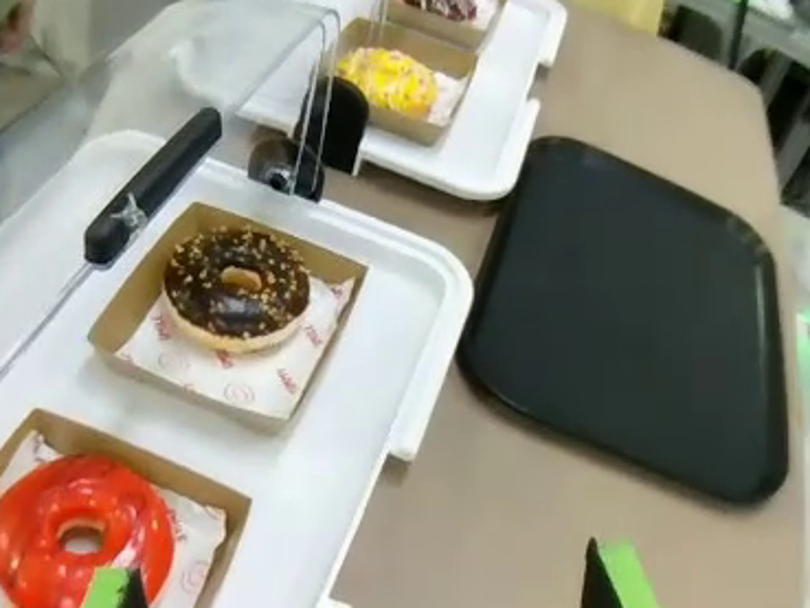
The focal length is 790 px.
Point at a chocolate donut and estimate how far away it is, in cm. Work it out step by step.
Location: (233, 279)
Endpoints: (165, 288), (308, 288)
Apparent size = 308 - 165 = 143 px
Real size ≈ 9.1 cm
Distance from the camera = focal length · real size / apparent size = 790 · 9.1 / 143 = 50.3 cm
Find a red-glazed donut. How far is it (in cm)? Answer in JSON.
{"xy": [88, 492], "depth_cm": 38.0}
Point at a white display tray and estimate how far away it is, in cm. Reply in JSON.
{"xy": [308, 477], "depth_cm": 44.9}
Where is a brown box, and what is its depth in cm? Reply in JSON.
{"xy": [126, 310], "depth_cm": 47.6}
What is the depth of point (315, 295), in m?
0.534
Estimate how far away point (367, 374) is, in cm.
50.3
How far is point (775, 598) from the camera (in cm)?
45.2
